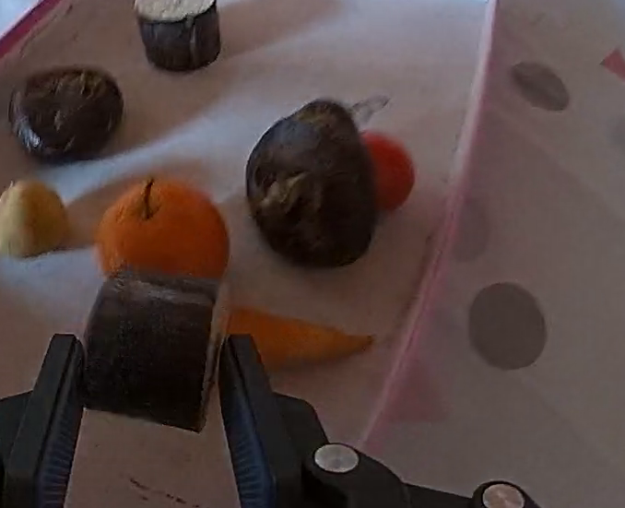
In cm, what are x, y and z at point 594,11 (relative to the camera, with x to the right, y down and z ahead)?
(16.9, -12.6, 27.4)

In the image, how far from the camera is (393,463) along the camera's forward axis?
157mm

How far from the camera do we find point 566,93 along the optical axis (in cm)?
23.8

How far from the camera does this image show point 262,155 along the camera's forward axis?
0.556 feet

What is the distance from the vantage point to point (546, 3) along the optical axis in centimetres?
27.1

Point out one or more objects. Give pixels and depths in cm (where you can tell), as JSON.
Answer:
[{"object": "cloth", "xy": [624, 128], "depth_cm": 23.4}, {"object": "tray", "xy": [458, 156]}, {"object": "dark stub", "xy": [154, 349], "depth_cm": 10.5}]

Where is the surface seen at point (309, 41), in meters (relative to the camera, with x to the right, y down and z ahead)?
(0.002, -0.092, 0.238)

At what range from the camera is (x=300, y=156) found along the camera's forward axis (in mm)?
158

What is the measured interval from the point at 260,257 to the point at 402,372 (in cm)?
6.5

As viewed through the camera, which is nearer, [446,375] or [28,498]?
[28,498]

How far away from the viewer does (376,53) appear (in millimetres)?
236

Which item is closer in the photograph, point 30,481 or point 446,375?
point 30,481

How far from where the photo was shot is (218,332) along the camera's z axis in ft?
0.37

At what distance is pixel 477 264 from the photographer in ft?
0.63

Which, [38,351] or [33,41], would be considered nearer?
[38,351]

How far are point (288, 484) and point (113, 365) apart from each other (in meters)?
0.05

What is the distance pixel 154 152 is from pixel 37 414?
0.457 feet

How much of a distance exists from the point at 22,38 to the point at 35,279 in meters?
0.11
